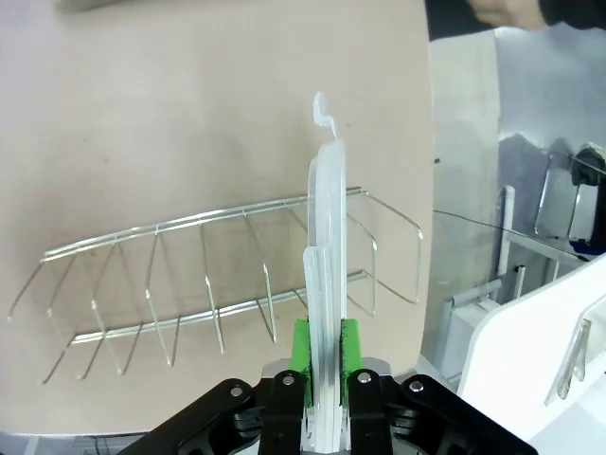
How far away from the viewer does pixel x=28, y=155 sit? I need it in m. 0.218 metres.
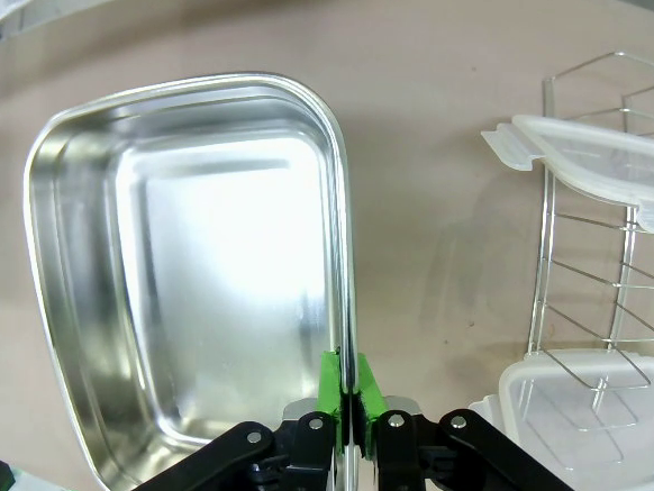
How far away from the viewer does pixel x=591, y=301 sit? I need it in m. 0.309 metres.
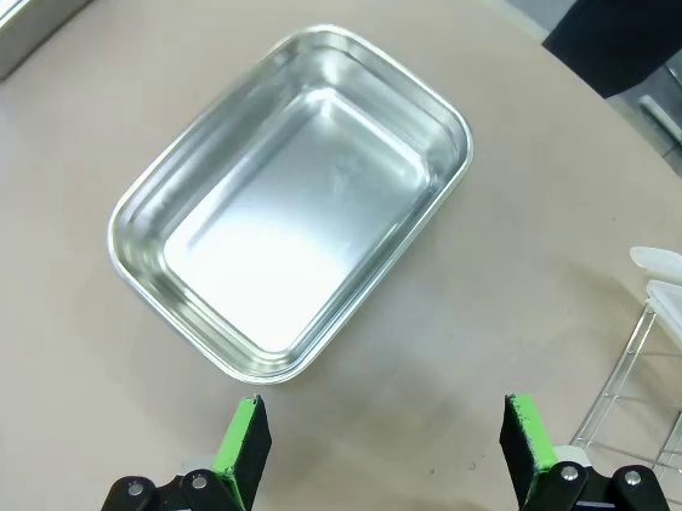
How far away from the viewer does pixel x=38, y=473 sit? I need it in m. 0.224 metres.
